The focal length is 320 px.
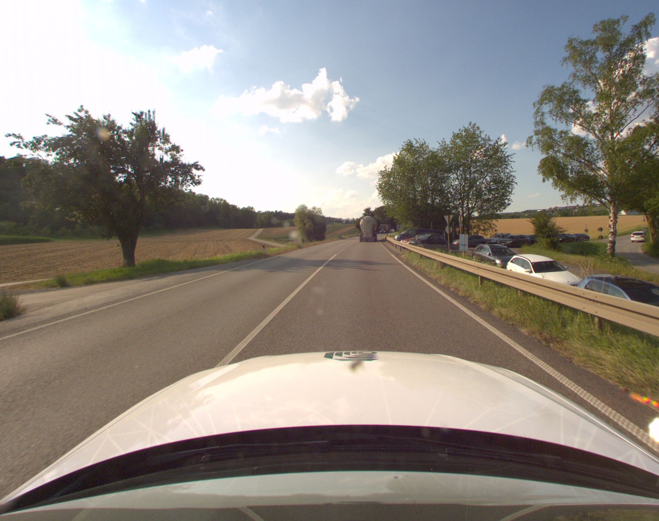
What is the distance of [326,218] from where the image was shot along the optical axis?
7055 centimetres

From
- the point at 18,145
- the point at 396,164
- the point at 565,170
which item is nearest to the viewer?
the point at 565,170

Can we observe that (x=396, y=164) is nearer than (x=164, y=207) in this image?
No

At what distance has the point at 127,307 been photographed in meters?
7.21

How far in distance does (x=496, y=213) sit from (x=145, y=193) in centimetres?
3908

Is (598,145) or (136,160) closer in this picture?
(598,145)

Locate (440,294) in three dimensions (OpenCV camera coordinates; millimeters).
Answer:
(2699, 807, 7744)

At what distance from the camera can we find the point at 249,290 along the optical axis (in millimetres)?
8857

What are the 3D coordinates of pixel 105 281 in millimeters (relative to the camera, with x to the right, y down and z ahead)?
(-11052, 987, 16878)

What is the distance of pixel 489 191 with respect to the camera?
123 ft

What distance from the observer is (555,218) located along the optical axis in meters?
31.4

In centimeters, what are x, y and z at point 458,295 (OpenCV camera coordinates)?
(312, 81, 765)

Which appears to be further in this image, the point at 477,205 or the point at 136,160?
the point at 477,205

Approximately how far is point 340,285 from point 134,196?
20.3 metres

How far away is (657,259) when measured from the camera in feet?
99.4

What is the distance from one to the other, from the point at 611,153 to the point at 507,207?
69.0 ft

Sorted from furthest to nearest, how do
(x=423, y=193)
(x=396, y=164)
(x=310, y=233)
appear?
(x=310, y=233)
(x=396, y=164)
(x=423, y=193)

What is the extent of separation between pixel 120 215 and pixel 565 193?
96.1 feet

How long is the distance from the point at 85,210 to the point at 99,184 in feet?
11.7

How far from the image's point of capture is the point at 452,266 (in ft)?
38.2

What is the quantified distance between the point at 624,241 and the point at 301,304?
6504 cm

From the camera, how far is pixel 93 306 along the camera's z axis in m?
7.54

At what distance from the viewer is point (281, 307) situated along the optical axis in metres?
6.76
